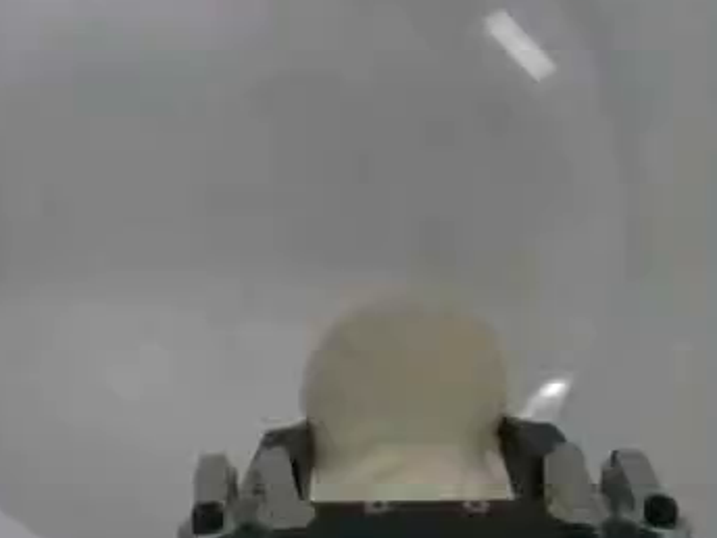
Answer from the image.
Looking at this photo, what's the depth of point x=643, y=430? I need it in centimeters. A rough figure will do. 40 centimeters.
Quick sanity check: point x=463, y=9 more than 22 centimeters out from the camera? Yes.
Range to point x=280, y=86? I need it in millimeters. 320 millimeters.
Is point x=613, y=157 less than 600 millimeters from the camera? Yes.
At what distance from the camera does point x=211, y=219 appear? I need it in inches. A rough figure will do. 12 inches.
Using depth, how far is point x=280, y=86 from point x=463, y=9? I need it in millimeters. 94 millimeters.
